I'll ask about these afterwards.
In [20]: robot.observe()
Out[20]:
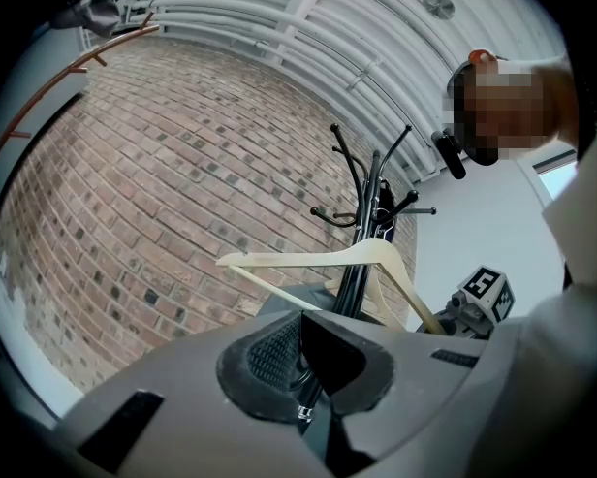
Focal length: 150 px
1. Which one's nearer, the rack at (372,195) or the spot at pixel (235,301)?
rack at (372,195)
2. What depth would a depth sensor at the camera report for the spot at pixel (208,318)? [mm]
374
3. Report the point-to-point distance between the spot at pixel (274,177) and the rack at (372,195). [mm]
387
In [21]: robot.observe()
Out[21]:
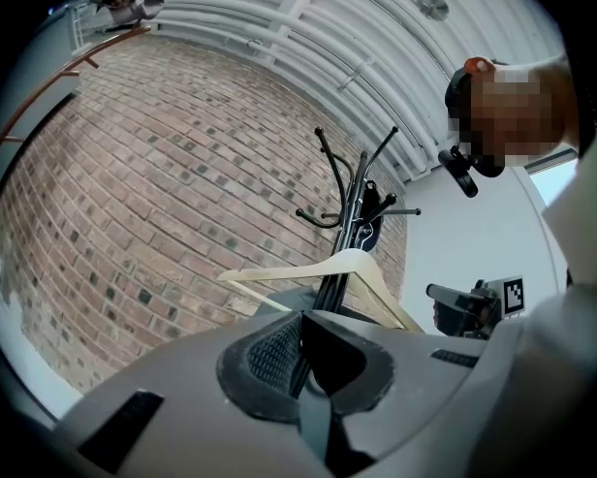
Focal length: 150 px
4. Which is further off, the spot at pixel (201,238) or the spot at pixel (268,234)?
spot at pixel (268,234)
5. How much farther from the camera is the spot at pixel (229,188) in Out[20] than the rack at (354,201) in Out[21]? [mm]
104
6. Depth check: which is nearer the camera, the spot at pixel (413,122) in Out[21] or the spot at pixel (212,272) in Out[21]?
spot at pixel (212,272) in Out[21]
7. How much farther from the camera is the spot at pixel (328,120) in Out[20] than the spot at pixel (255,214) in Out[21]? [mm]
319
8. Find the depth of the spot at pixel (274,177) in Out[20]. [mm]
569
